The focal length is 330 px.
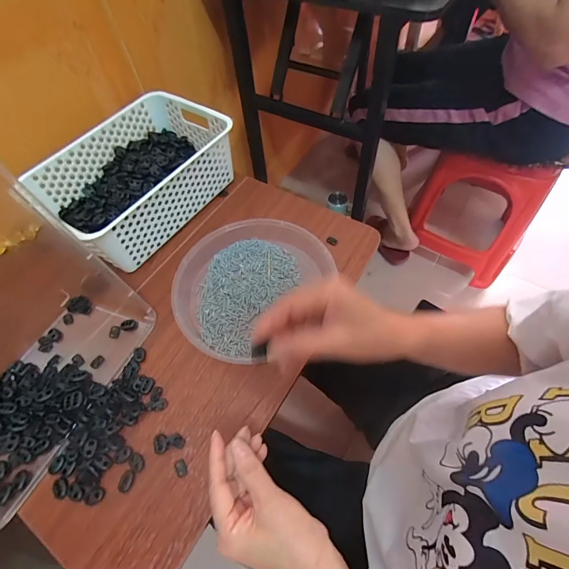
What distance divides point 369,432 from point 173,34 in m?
0.888

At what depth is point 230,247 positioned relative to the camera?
1.791ft

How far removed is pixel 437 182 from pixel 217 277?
710 mm

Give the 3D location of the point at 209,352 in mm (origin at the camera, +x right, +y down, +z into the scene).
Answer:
(-97, 88, 427)

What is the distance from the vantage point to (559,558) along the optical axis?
17.7cm

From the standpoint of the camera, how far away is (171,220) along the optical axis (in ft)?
1.789

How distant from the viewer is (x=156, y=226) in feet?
1.718

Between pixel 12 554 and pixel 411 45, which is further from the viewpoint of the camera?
pixel 411 45

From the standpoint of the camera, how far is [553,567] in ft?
0.591

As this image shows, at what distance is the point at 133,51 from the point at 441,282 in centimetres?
106.1

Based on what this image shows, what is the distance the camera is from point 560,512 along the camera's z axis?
0.182 m

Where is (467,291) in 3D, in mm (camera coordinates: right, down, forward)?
(615, 24, 1107)

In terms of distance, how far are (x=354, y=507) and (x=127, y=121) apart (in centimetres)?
71.8

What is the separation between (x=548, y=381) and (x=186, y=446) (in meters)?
0.376

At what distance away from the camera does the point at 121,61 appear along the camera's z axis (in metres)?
0.635

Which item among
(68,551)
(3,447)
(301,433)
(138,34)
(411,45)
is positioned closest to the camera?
(68,551)

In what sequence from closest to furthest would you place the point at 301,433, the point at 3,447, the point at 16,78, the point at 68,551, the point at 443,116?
the point at 68,551 < the point at 3,447 < the point at 16,78 < the point at 443,116 < the point at 301,433

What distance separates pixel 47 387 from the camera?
43.3 cm

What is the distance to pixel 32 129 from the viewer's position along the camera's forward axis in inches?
22.67

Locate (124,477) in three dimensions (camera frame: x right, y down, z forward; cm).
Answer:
(-18.6, 22.4, 38.3)

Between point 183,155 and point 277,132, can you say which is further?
point 277,132

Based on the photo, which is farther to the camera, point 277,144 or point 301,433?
point 277,144

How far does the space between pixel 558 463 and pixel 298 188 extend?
4.121 feet
